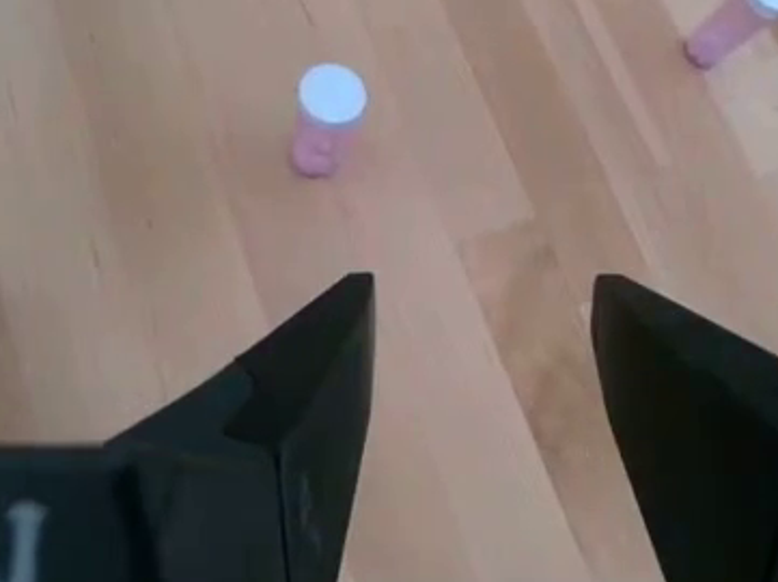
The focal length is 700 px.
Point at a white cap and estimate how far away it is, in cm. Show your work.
Pixel: (330, 87)
Edge pixels: (300, 93), (365, 93)
Size in pixels = 365 - 300 = 65 px
Physical size: about 2.5 cm
Depth = focal length * physical size / size in pixels = 700 * 2.5 / 65 = 26.9 cm
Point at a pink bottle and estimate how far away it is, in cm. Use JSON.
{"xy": [766, 1], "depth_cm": 35.6}
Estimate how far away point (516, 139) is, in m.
0.362
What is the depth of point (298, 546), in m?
0.072
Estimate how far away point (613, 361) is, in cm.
10.0
